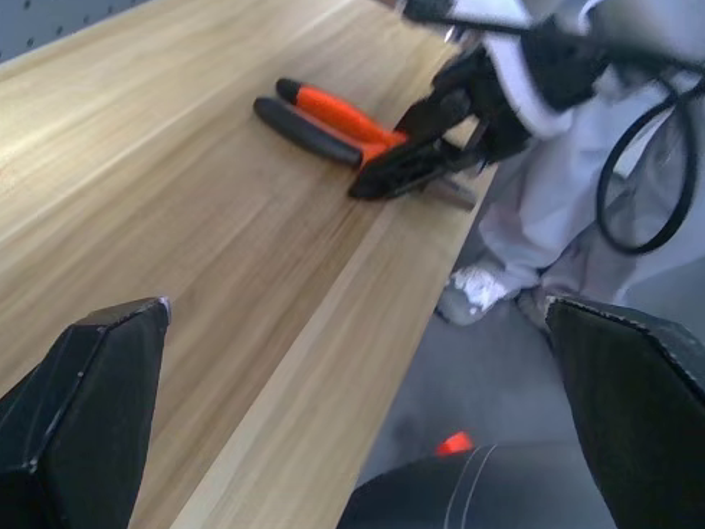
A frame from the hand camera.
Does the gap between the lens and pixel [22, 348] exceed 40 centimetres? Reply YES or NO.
NO
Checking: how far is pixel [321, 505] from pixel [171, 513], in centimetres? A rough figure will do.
6 centimetres
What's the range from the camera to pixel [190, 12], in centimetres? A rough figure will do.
43 centimetres
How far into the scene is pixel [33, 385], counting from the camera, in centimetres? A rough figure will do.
7 centimetres
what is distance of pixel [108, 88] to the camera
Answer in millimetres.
344 millimetres
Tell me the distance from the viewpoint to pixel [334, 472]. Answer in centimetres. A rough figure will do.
24 centimetres
